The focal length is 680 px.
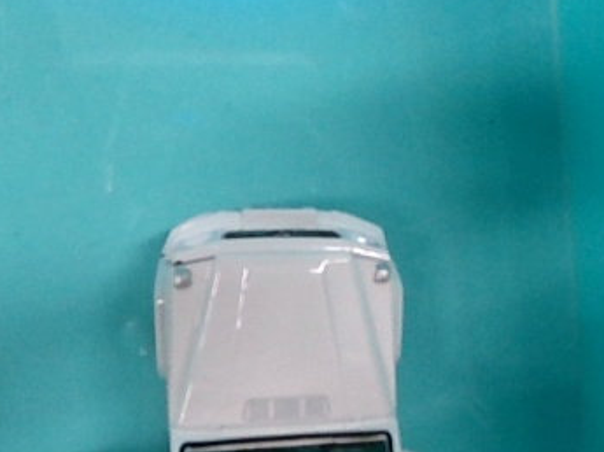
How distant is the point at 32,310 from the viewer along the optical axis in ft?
0.516

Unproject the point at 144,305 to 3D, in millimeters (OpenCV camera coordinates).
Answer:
(-37, 19, 160)

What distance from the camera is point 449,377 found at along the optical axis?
0.572 ft

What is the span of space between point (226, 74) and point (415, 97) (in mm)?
43

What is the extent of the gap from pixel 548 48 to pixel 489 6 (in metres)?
0.018

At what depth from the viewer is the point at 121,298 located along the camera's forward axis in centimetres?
15.9

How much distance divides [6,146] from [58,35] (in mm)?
26

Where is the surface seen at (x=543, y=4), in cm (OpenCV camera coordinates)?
(5.6, -5.1, 15.9)

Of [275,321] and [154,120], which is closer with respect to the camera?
[275,321]

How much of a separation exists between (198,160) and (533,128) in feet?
0.263

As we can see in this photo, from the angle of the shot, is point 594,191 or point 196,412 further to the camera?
point 594,191

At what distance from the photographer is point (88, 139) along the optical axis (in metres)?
0.152

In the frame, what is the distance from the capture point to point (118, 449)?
6.54 inches

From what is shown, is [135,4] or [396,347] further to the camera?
[396,347]

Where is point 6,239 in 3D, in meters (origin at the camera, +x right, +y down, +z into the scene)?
(-0.065, 0.003, 0.154)

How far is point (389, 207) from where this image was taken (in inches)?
6.44

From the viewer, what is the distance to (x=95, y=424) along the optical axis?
164mm

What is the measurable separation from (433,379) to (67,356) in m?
0.091

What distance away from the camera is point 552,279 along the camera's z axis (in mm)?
173

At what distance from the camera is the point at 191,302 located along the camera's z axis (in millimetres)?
130

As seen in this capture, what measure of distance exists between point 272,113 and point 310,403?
0.066m
